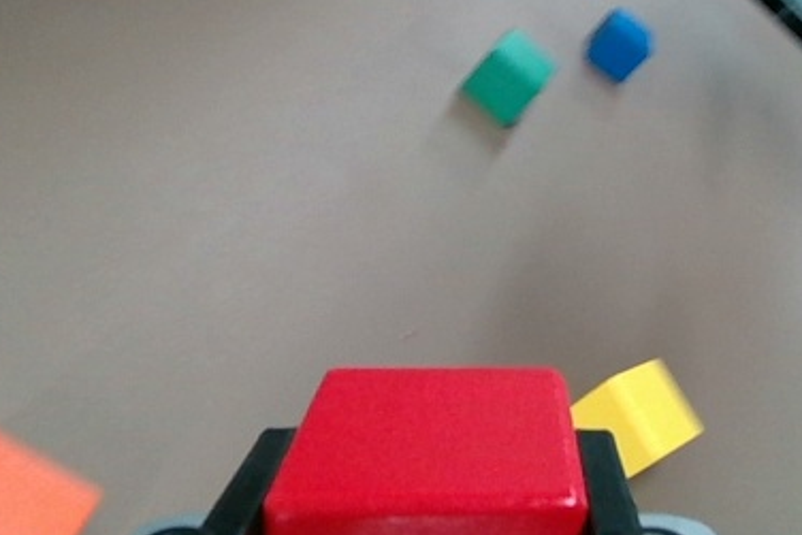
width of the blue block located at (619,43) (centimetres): 6.3
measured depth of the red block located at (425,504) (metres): 0.127
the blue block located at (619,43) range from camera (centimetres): 82.4
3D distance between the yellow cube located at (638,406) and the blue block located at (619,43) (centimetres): 44.5
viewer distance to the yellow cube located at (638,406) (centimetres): 46.2
